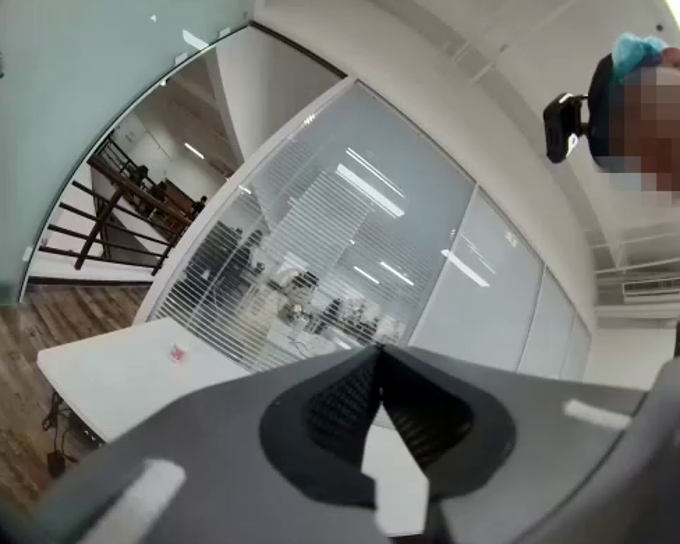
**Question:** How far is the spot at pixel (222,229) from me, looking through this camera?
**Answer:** 84.9cm.

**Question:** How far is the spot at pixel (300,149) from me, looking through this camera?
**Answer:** 92.1cm.

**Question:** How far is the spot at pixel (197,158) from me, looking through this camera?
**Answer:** 548.0cm.

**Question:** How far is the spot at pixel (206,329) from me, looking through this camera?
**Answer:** 83.1cm.

